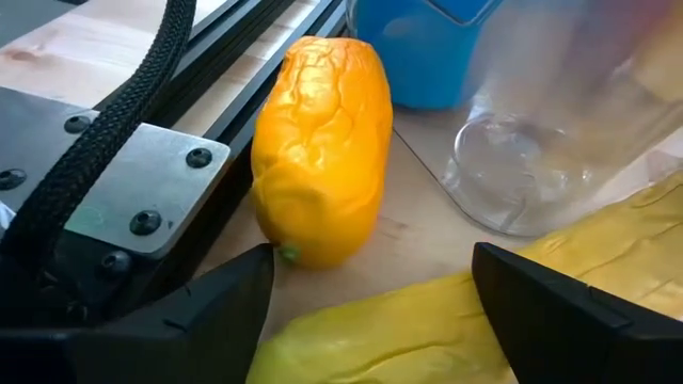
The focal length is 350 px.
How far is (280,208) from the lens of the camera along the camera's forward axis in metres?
0.096

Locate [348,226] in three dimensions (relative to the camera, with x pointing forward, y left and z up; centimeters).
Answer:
(10.1, -0.1, -0.9)

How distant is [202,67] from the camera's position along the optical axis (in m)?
0.183

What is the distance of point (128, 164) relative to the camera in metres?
0.124

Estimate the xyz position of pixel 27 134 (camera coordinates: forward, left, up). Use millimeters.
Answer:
(134, 124, 24)

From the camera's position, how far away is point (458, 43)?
0.502 feet

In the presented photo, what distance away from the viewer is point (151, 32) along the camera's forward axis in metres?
0.230

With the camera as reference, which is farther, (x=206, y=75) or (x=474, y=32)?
(x=206, y=75)

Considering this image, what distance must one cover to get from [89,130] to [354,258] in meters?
0.093

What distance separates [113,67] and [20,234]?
6.91 inches

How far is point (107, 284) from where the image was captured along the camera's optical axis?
0.319 feet

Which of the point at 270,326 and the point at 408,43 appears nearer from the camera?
the point at 270,326

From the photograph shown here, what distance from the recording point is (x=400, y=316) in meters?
0.113

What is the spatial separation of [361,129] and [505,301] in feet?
0.212

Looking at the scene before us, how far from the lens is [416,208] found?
0.496 feet

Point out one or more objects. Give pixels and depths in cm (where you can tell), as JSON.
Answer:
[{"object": "orange-coloured fruit", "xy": [321, 150], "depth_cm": 9.9}, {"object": "yellow banana", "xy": [448, 321]}, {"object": "blue container", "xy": [427, 53], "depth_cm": 15.9}, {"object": "clear bottle", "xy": [555, 140]}]

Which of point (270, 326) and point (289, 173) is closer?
point (289, 173)

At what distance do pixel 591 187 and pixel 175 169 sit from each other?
182 millimetres
